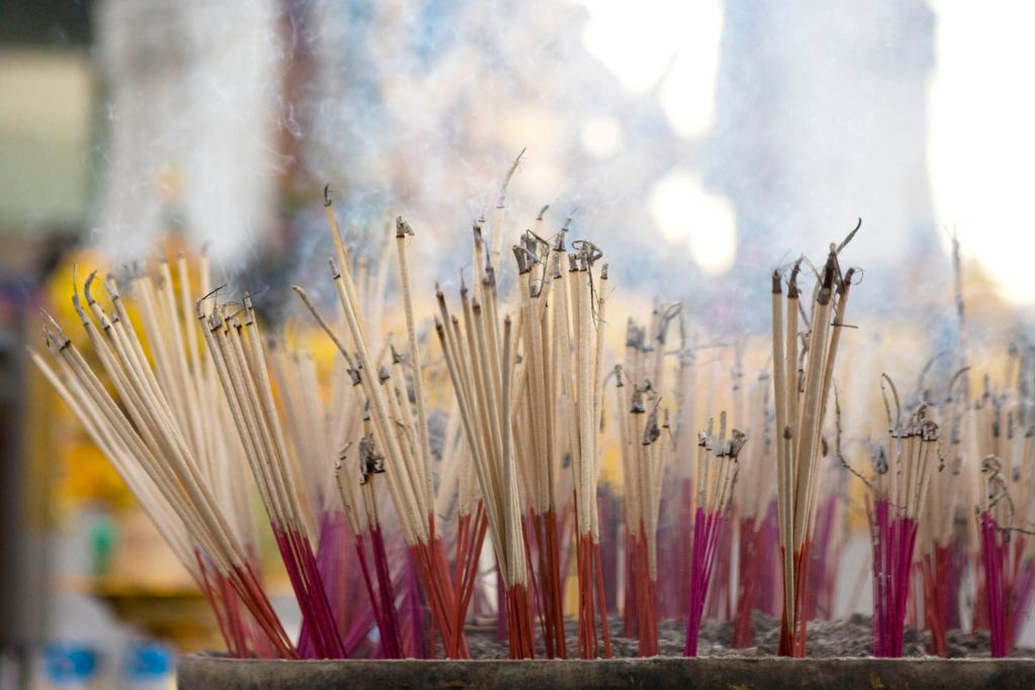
- Along whichever side is longest, how long is the bundle of incense sticks at <396, 433> in inches?
- The length of the bundle of incense sticks at <396, 433> is about 10.1 inches.
- How far is the burning incense stick at <804, 426> from the bundle of incense sticks at <396, 433> in inches?
- Measured in 3D, the distance from the burning incense stick at <804, 426> to the bundle of incense sticks at <396, 433> is 8.5 inches.
- I want to know how far the bundle of incense sticks at <396, 433> is from the camera. Report lengths in inches.
- The camera sees the bundle of incense sticks at <396, 433> at a depth of 40.0 inches.
